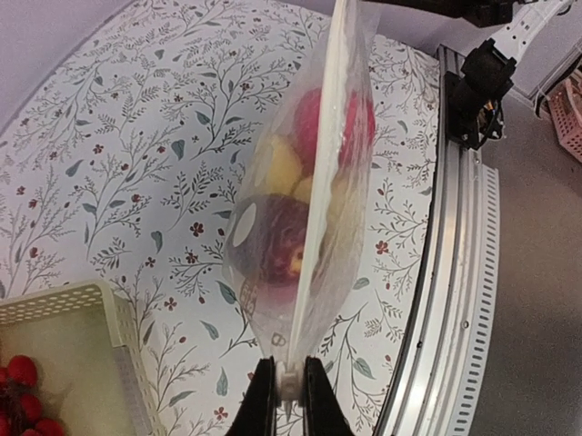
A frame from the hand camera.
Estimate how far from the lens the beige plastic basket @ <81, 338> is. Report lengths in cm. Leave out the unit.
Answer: 28.1
